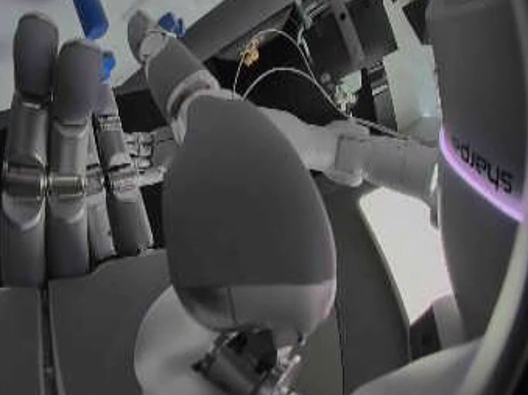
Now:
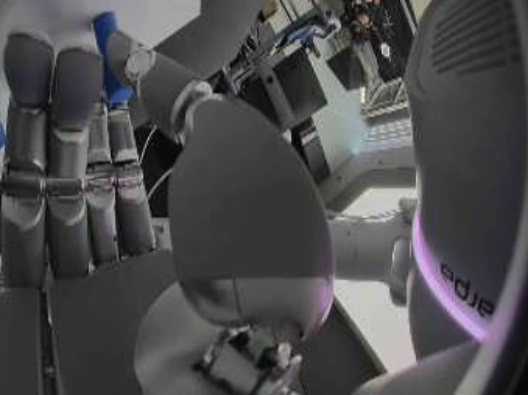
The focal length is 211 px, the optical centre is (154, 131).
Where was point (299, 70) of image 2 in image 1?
[372, 10]
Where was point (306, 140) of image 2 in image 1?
[375, 91]
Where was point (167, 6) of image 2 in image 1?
out of view
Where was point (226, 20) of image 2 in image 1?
out of view
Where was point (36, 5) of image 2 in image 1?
out of view
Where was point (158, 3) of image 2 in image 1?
out of view
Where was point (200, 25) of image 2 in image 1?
out of view
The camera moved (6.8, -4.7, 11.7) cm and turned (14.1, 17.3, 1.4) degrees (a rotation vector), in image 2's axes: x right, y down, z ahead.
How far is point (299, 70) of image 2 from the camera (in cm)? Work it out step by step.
In image 1: (372, 10)
Lens distortion: too large to triangulate
Depth by eye ≈ 101.0 cm
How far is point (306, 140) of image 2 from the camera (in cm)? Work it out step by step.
In image 1: (375, 91)
Lens distortion: too large to triangulate
Depth by eye ≈ 277.8 cm
